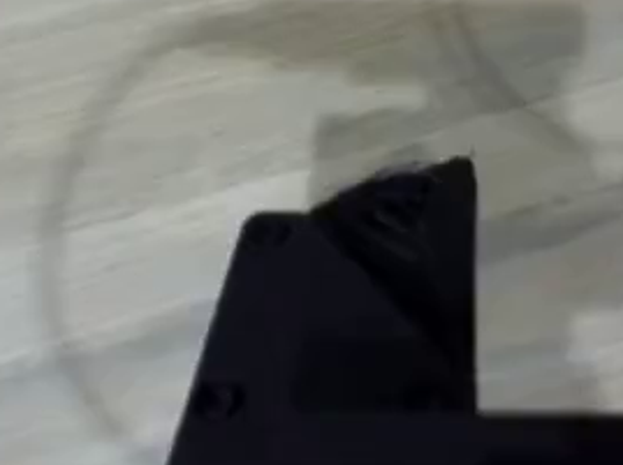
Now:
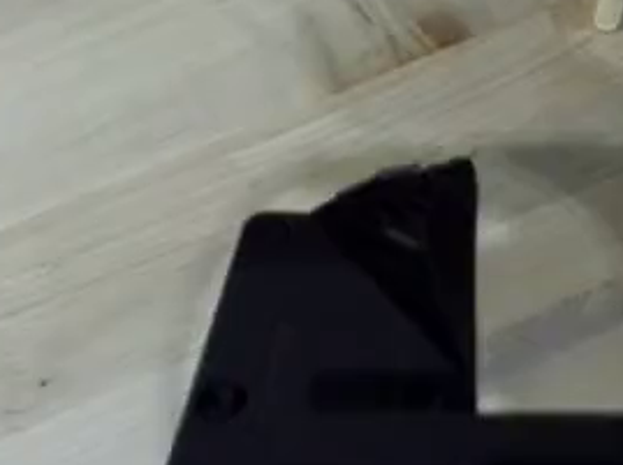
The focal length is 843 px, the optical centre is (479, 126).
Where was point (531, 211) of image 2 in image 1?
[496, 113]
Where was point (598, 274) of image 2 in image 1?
[553, 188]
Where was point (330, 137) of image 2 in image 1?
[282, 4]
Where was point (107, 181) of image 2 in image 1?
[20, 19]
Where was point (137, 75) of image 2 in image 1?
out of view
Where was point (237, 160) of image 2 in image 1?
[174, 16]
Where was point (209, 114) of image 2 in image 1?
out of view
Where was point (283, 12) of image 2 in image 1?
out of view
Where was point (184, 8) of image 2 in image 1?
out of view
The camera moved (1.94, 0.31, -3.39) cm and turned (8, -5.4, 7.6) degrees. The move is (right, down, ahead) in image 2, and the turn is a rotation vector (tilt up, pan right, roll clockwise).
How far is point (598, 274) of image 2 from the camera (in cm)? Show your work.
In image 1: (553, 188)
Lens distortion: small
Without the rotation = (553, 188) rotated by (-8, 5.4, -7.6) degrees = (652, 294)
Disparity in x = 652 - 598 = 54 px
Pixels from centre = 652 - 479 = 173 px
Depth = (focal length × move right - pixels from centre × move ahead) / disparity = (843 × 1.94 - 173 × (-3.39)) / 54 = (1635.42 - (-586.47)) / 54 = 2221.89 / 54 = 41.1 cm
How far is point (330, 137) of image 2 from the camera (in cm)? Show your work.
In image 1: (282, 4)
Lens distortion: small
Without the rotation = (282, 4) rotated by (-8, 5.4, -7.6) degrees = (359, 145)
Disparity in x = 359 - 330 = 29 px
Pixels from centre = 359 - 479 = -120 px
Depth = (focal length × move right - pixels from centre × move ahead) / disparity = (843 × 1.94 - (-120) × (-3.39)) / 29 = (1635.42 - 406.8) / 29 = 1228.62 / 29 = 42.4 cm
